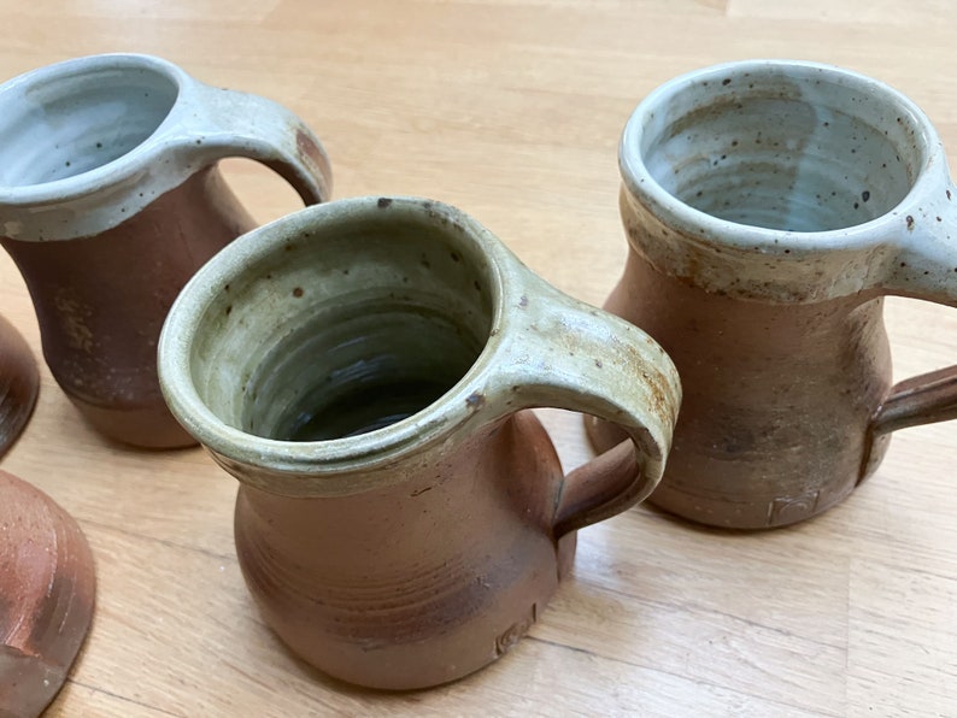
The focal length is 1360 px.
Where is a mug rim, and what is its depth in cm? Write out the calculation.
Pixel: (348, 445)
Endpoints: (168, 398), (518, 264)
Size in pixels = sqrt((518 - 168)^2 + (398 - 264)^2) = 375 px
Real size: about 8.7 cm
Distance from the camera = focal length * real size / size in pixels = 1360 * 8.7 / 375 = 31.6 cm
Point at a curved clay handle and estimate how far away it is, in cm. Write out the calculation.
Pixel: (594, 386)
Endpoints: (527, 270), (640, 499)
Size in pixels = sqrt((640 - 527)^2 + (499 - 270)^2) = 255 px
Real size: about 6.0 cm
Distance from the camera = focal length * real size / size in pixels = 1360 * 6.0 / 255 = 32.0 cm
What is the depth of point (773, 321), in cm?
35.4
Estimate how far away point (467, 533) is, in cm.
34.9
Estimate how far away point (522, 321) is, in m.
0.317
